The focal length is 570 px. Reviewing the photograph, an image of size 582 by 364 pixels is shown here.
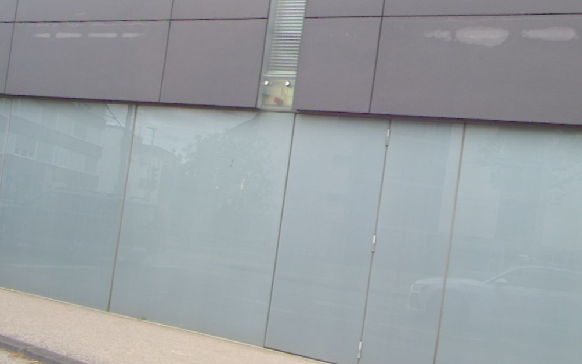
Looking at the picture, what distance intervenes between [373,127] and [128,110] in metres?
3.67

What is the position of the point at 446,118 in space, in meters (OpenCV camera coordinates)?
(1.65, -0.65, 5.96)

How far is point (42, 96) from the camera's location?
894 cm

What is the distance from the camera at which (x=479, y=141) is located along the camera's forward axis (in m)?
5.88

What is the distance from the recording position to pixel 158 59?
8.01m

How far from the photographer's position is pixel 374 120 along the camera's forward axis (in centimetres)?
653

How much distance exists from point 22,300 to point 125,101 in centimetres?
300

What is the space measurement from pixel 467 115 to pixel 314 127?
1848mm

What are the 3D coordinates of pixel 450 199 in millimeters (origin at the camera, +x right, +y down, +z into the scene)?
(1713, 174, 5976)

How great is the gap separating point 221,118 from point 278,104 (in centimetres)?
83

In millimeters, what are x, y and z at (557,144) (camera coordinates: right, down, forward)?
(2685, -368, 5520)

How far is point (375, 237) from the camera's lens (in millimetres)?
6297

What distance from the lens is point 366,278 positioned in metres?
6.30

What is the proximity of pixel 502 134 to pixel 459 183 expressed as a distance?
2.14ft

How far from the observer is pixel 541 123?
5.48 m

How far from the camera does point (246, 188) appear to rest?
23.8 feet

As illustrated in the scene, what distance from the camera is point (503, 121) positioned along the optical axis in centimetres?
566

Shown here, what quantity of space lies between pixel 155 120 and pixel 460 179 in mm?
4230
